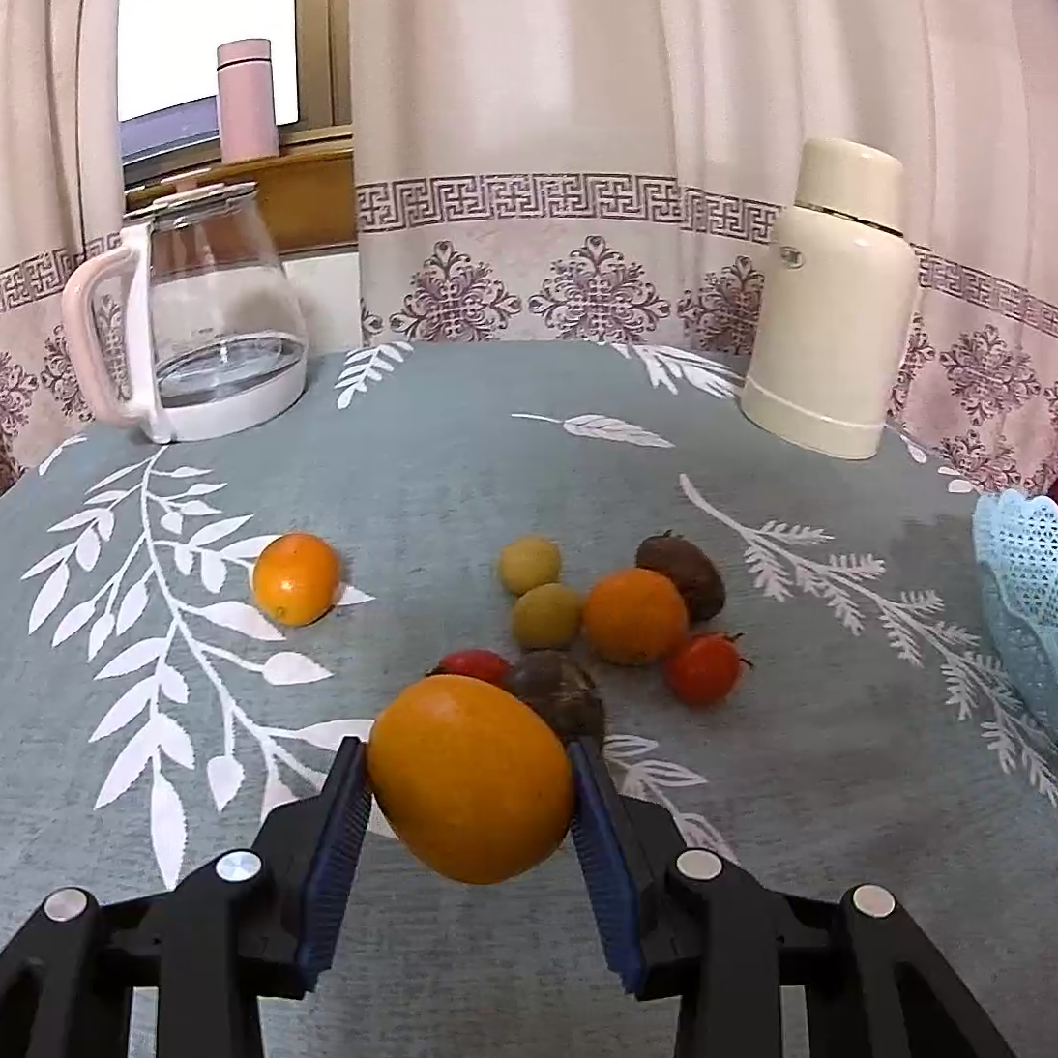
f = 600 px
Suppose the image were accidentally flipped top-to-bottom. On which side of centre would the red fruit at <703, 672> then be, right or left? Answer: Right.
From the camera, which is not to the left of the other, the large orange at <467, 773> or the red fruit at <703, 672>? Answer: The red fruit.
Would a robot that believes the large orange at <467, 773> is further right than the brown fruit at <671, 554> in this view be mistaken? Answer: Yes.
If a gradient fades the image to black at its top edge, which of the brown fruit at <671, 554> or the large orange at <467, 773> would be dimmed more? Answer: The brown fruit.
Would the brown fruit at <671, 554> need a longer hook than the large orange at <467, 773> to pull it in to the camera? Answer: Yes.
